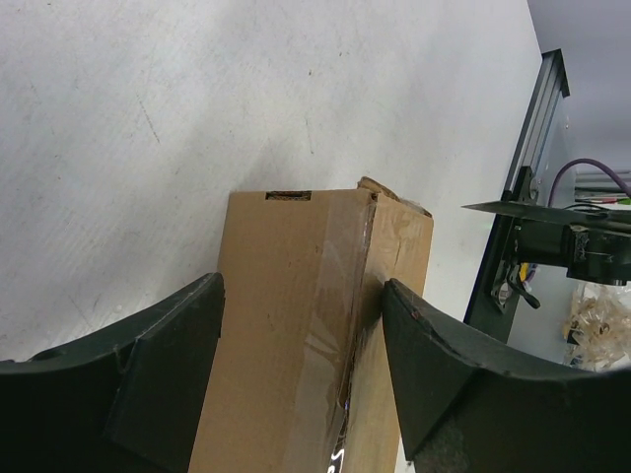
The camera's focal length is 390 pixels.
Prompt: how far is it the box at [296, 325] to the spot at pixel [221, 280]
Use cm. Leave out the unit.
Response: 3.5

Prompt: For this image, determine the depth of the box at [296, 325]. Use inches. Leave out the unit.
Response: 6.2

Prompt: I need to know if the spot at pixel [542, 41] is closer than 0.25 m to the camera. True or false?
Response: False

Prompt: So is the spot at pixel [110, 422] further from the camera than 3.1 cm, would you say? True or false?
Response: True

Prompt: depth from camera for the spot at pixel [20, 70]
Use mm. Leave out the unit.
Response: 139

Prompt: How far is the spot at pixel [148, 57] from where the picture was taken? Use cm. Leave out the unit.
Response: 17.0

